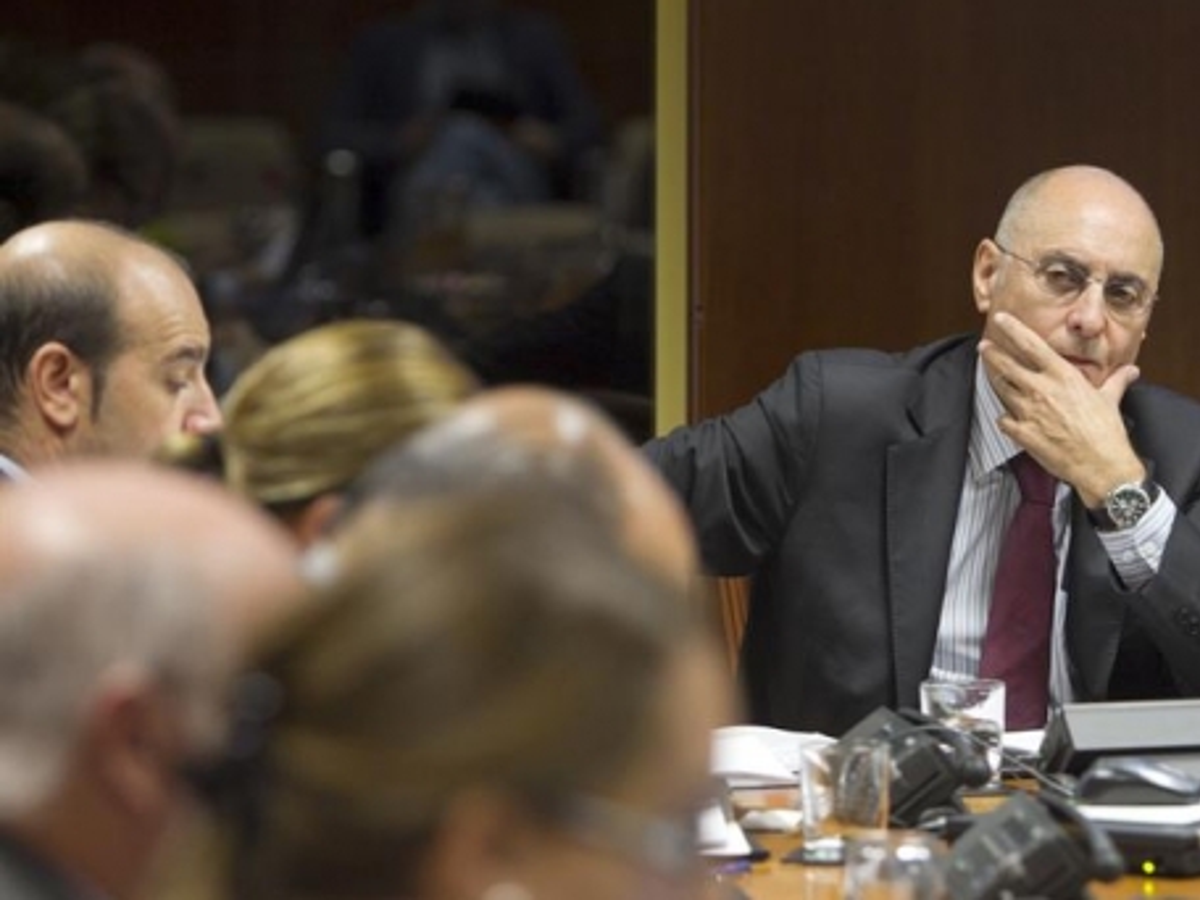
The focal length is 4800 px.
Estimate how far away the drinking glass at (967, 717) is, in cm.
531.8
